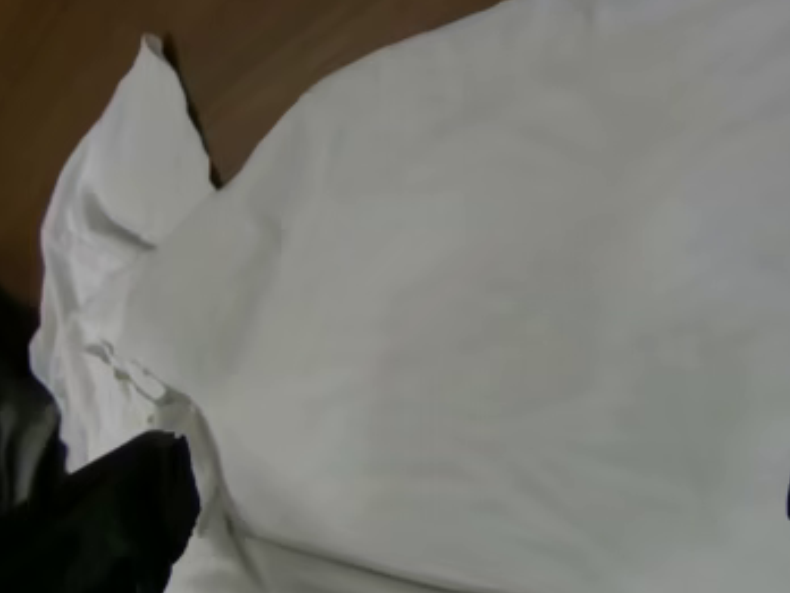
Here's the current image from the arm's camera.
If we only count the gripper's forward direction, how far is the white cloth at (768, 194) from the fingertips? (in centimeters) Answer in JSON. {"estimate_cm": 14.2}
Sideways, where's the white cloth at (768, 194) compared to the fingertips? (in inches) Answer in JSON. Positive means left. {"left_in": -3.4}
